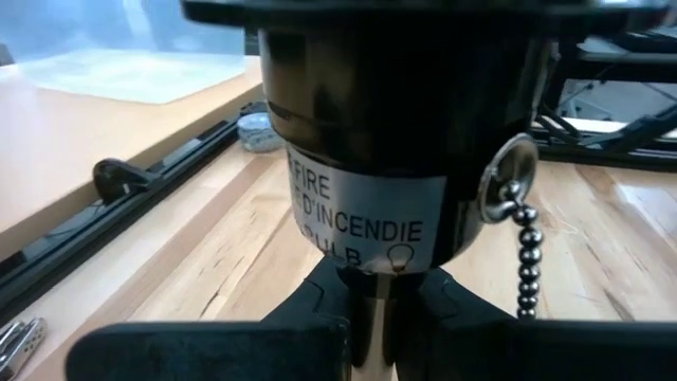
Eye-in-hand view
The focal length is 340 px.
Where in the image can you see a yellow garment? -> Not in this picture
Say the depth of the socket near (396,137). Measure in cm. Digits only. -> 5.1
